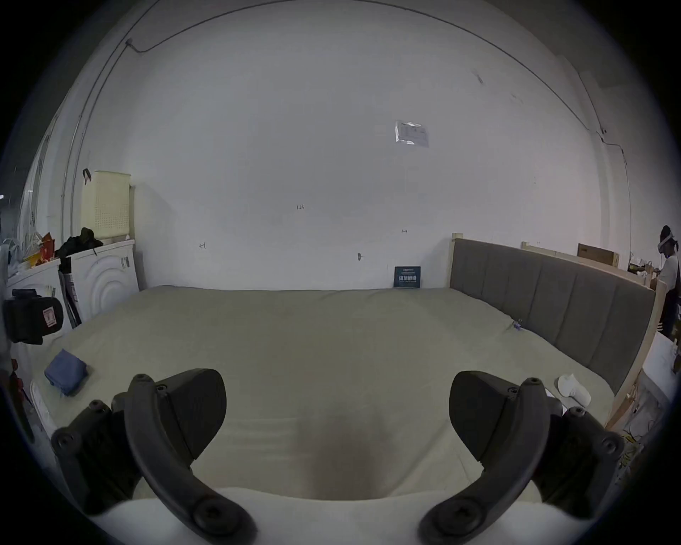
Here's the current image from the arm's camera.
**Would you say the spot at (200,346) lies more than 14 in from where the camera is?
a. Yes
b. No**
a

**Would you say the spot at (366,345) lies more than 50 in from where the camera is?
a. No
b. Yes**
a

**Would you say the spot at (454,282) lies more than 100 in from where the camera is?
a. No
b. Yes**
a

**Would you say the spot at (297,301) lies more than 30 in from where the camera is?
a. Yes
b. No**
a

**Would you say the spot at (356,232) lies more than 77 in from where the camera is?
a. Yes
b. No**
b

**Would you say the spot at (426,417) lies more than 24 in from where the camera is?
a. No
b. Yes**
a

